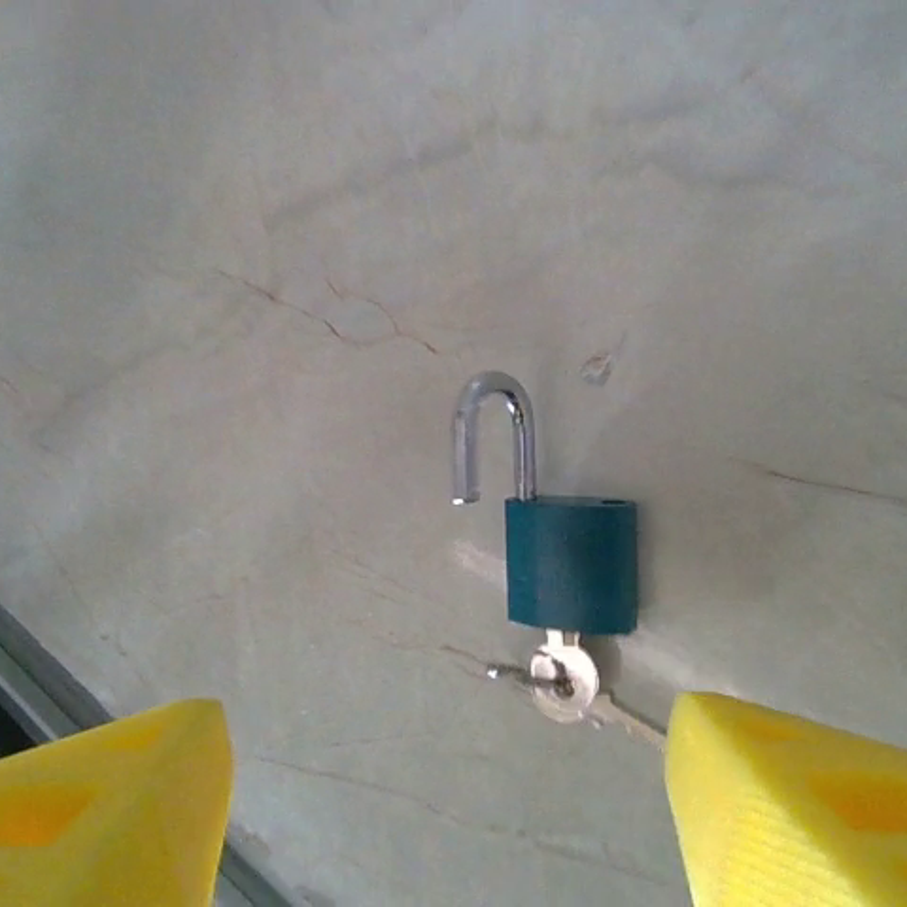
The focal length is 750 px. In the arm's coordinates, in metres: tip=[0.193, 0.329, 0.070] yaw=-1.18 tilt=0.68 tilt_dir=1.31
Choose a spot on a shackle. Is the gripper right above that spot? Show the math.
Shackle: at (490, 382)
Spot straight below the gripper: (597, 629)
Gap right in the picture ~ -0.026 m
Gap up in the picture ~ 0.047 m
Picture right, in the arm's axes = (cos(yaw), sin(yaw)) = (cos(-1.18), sin(-1.18)) = (0.381, -0.925)
Picture up, in the arm's axes = (-sin(yaw), cos(yaw)) = (0.925, 0.381)
Move = gap right * picture right + gap up * picture up = -0.026 * (0.381, -0.925) + 0.047 * (0.925, 0.381) = (0.034, 0.042) m
New position = tip + move = (0.193, 0.329) + (0.034, 0.042) = (0.227, 0.371) m
Length of the move = sqrt(0.034**2 + 0.042**2) = 0.054 m
Lined up (within 0.02 m)? 0.054 >= 0.02, so no
